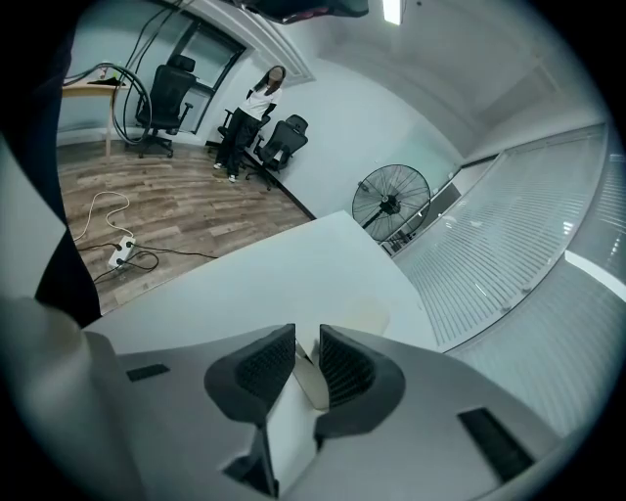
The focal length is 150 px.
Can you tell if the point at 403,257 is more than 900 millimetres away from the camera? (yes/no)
Yes.

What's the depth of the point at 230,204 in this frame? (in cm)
About 168.0 centimetres from the camera.

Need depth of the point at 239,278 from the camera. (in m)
It's about 0.191 metres away.

